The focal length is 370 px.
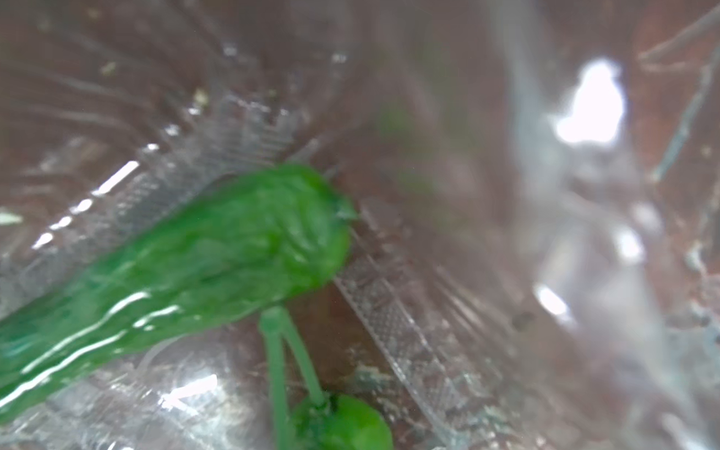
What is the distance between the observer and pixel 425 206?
3.21 inches

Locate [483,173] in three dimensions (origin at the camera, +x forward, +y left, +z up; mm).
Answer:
(81, -26, 10)

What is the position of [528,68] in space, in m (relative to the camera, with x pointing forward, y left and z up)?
(0.078, -0.033, 0.028)

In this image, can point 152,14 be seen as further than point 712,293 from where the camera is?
No

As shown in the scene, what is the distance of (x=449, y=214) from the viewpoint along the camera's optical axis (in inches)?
3.24

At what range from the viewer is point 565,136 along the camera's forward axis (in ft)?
0.27

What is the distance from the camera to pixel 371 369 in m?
0.09

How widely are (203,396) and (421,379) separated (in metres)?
0.05

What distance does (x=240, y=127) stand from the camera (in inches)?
2.96

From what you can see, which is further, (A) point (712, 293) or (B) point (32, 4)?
(A) point (712, 293)

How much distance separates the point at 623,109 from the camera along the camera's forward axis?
0.08 metres

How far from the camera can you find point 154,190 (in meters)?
0.08

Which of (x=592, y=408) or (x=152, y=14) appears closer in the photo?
(x=152, y=14)

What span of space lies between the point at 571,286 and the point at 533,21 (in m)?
0.05

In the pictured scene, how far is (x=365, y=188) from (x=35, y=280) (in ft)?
0.25

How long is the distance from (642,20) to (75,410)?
147mm

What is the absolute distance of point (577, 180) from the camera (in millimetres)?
83

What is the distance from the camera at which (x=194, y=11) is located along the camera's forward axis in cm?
7.1

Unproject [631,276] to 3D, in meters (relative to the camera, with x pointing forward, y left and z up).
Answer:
(0.089, -0.062, -0.012)

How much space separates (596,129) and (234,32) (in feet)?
0.24

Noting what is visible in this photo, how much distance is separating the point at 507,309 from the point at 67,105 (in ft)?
0.33
